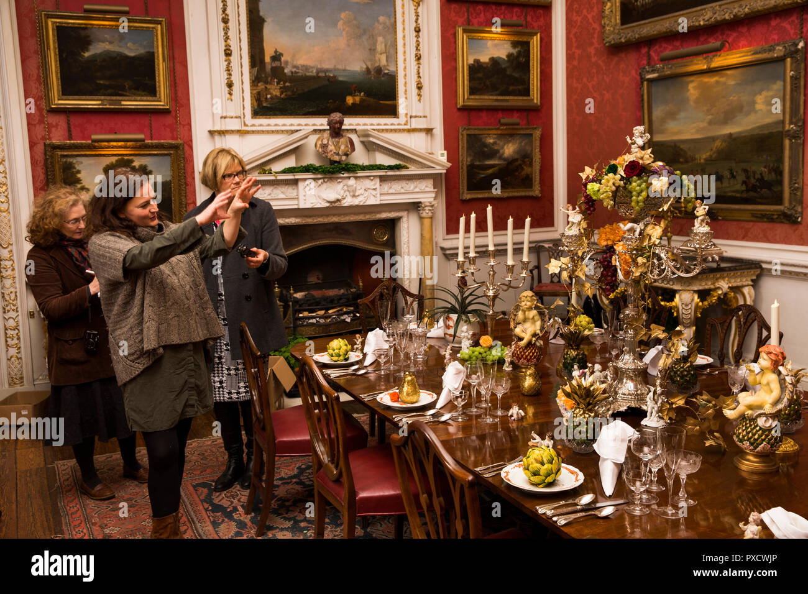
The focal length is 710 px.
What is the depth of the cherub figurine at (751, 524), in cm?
177.2
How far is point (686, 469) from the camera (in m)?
1.998
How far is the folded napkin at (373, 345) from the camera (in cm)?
370.5
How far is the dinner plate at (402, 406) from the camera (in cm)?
294.3
